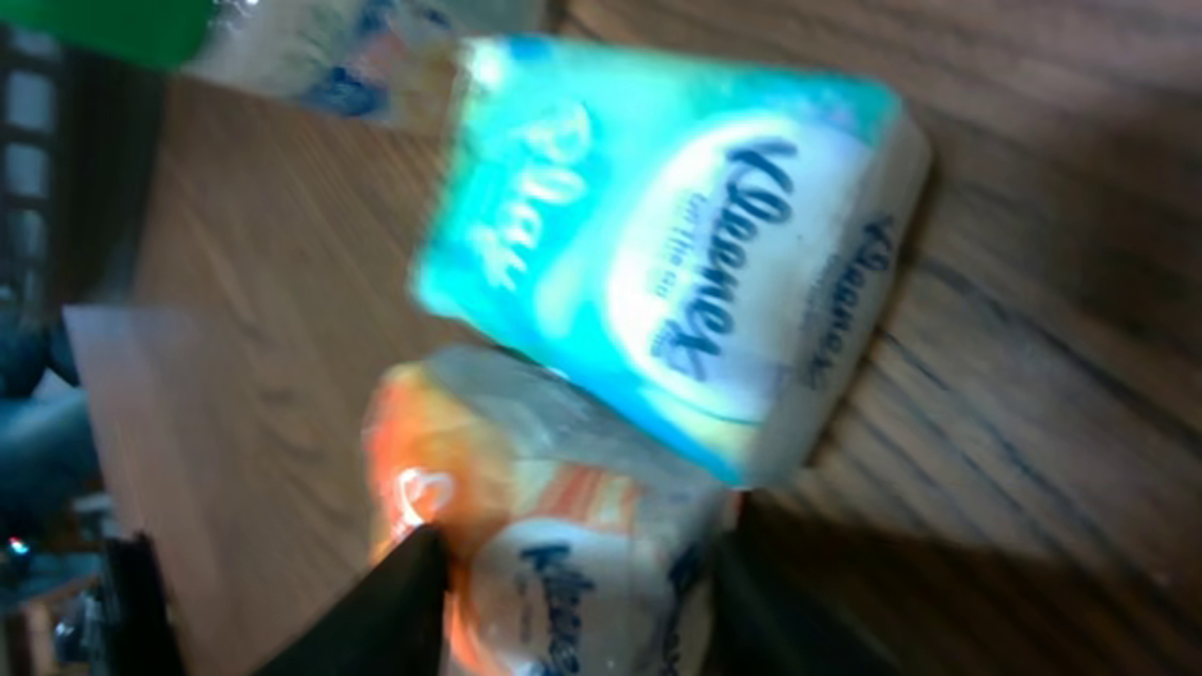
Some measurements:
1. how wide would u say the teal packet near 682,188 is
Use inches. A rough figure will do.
2 inches
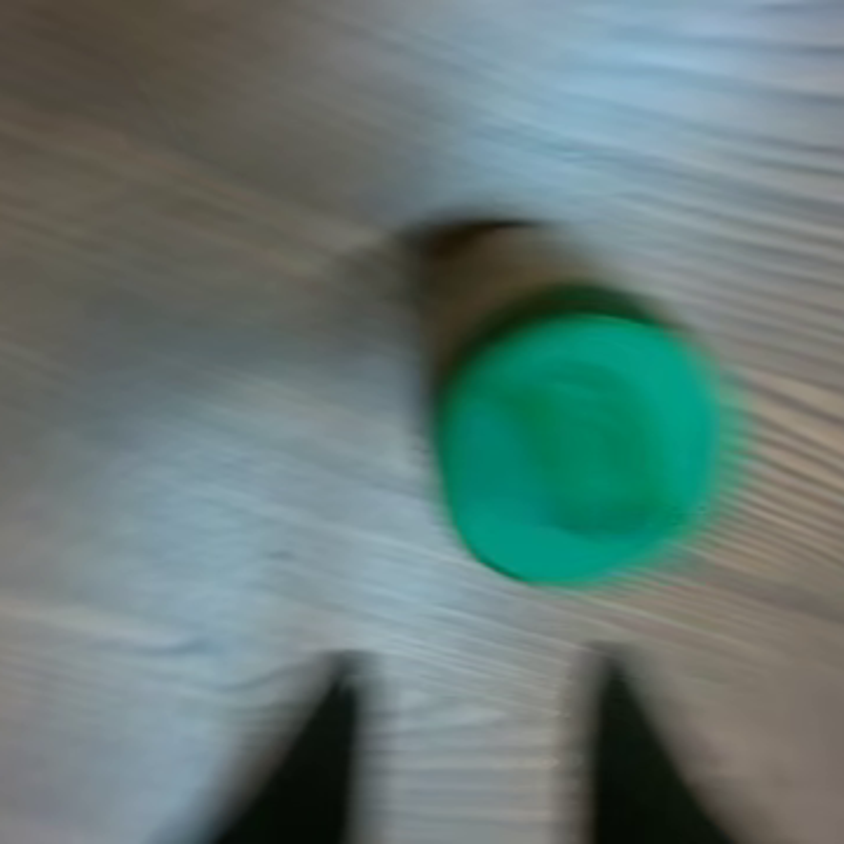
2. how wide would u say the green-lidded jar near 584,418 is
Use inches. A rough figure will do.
2 inches
